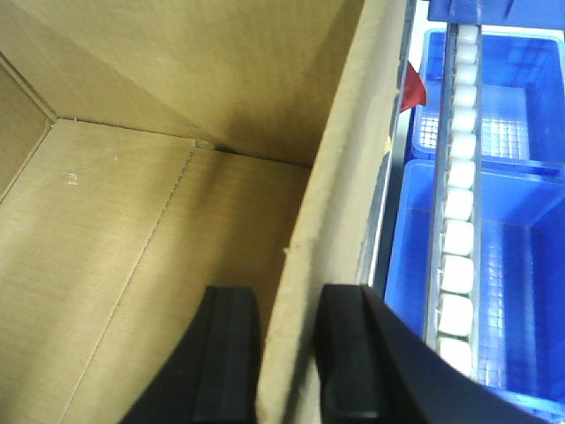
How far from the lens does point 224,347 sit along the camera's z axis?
8.6 cm

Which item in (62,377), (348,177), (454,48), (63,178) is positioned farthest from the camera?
(454,48)

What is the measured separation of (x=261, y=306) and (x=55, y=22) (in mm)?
229

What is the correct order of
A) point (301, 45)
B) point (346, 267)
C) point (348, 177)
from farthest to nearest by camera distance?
point (301, 45) > point (346, 267) > point (348, 177)

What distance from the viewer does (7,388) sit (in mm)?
285

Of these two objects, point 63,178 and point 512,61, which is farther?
point 512,61

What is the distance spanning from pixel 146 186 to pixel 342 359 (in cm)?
29.3

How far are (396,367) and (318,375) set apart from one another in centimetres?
4.2

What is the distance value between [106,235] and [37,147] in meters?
0.121

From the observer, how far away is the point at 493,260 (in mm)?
911

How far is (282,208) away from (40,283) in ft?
0.612

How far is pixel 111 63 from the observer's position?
30.1 cm

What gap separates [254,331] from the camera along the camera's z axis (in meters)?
0.095

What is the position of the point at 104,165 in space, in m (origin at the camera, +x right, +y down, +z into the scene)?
(-0.148, -0.027, 0.365)

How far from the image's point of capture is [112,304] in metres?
0.310

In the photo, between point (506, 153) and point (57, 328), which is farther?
point (506, 153)

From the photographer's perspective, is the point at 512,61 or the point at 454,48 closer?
the point at 454,48

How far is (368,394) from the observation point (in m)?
0.077

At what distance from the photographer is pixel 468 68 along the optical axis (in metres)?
0.481

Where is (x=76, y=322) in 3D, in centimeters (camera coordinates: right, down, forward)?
(-14.3, 8.7, 30.6)

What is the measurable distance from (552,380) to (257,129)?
77.3 cm

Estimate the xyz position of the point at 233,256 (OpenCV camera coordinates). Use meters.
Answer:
(-0.034, 0.042, 0.308)

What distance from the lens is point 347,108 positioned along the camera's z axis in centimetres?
11.6
